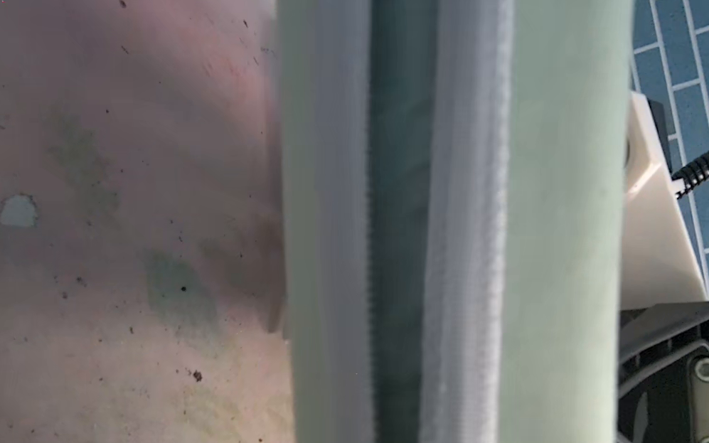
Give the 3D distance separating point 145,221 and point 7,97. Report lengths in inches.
2.1 in
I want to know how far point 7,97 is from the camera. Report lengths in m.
0.184 m
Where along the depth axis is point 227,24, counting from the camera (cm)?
30.3 cm
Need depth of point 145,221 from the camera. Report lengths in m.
0.215 m
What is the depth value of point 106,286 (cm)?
19.1 cm
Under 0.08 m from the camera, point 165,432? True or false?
False
